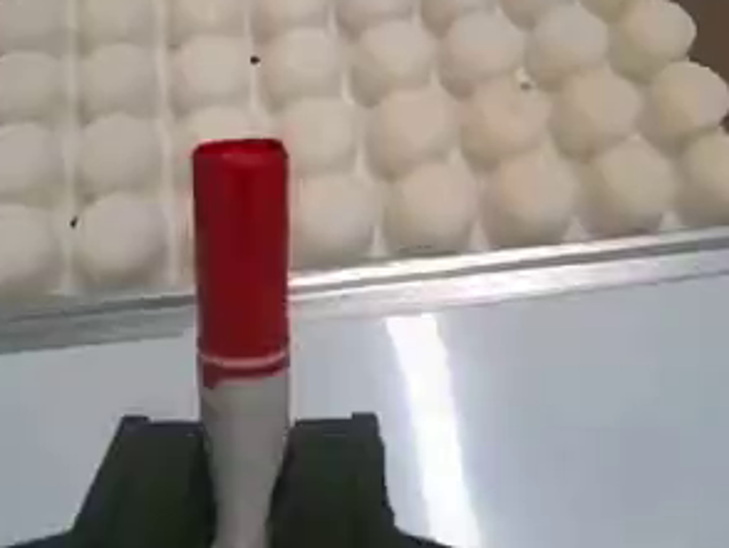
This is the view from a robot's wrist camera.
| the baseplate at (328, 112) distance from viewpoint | 30.6 cm. |
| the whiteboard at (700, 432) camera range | 27.0 cm. |
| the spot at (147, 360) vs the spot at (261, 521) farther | The spot at (147, 360). |
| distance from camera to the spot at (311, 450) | 13.6 cm. |
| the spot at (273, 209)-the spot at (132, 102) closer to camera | The spot at (273, 209). |
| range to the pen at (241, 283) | 12.4 cm. |
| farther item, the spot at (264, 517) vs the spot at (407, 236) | The spot at (407, 236). |
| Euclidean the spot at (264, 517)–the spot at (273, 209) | 4.3 cm. |
